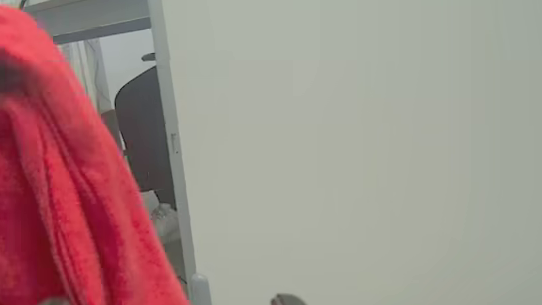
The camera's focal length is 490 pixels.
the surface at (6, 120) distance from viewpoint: 12.4 centimeters
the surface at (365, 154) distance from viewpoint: 74.5 centimeters
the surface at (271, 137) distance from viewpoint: 79.5 centimeters
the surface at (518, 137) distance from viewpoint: 67.0 centimeters
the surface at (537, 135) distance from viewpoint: 66.4 centimeters
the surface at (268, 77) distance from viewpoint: 77.5 centimeters
